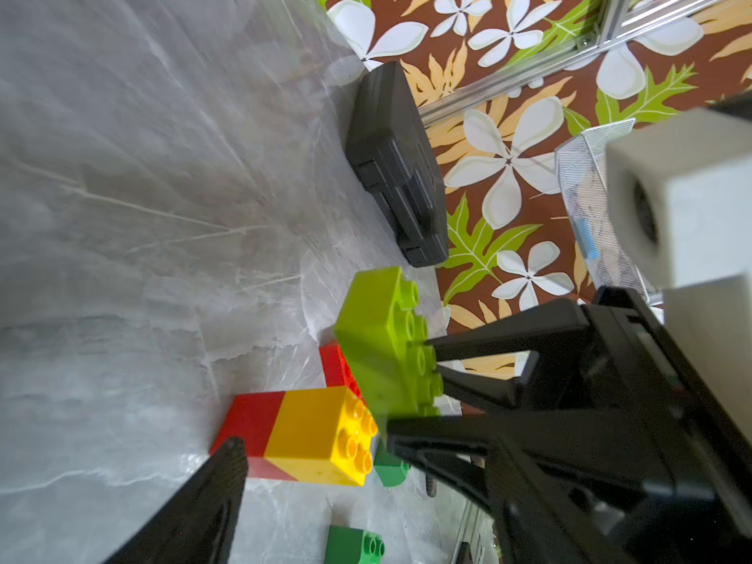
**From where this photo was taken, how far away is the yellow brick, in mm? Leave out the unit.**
144

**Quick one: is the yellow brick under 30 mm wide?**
no

